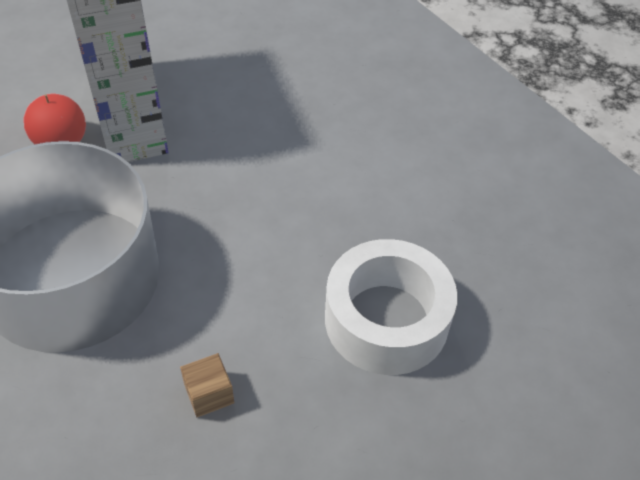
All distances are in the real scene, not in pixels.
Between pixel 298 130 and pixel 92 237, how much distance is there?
25.6cm

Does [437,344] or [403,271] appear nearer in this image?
[437,344]

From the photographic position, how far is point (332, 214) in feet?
2.567

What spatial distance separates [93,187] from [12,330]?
0.535ft

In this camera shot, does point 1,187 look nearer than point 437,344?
No

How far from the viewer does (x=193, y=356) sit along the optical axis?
0.676 meters

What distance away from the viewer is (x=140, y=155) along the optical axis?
817 mm

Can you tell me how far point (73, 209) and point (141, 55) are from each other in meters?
0.171

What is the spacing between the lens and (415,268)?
2.270 feet

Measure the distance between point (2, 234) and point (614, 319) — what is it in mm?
586

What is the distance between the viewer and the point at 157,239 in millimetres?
756

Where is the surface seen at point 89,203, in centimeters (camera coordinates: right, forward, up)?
(-23.0, 76.3, 3.6)

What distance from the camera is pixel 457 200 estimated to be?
0.799 meters

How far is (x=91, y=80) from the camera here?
28.53 inches

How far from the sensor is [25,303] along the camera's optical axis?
610 mm

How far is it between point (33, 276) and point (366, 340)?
0.324 metres

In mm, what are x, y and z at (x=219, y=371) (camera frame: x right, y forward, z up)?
(-83, 630, -108)

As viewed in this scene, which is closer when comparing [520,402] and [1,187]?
[520,402]

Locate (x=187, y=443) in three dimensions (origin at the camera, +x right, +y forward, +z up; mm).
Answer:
(-109, 626, -167)

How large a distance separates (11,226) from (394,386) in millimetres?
398

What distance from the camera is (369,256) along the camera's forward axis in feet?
2.263
